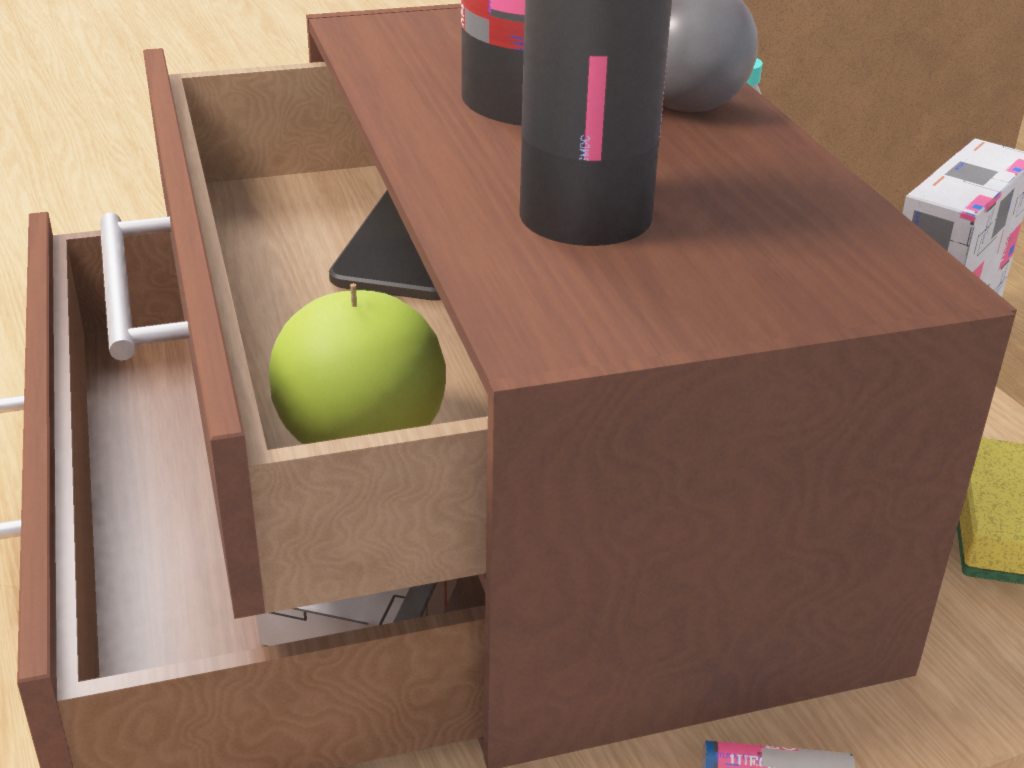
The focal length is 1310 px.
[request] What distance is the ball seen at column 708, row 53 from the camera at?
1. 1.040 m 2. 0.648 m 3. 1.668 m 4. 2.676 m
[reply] 2
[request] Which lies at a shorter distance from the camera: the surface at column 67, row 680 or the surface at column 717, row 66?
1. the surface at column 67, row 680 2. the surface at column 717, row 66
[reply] 1
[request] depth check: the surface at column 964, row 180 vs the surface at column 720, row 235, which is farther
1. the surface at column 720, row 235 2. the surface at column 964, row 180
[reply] 2
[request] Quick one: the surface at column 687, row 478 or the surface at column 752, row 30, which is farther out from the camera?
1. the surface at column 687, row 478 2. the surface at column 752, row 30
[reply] 2
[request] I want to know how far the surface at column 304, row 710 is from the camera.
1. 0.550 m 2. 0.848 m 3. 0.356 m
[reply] 1
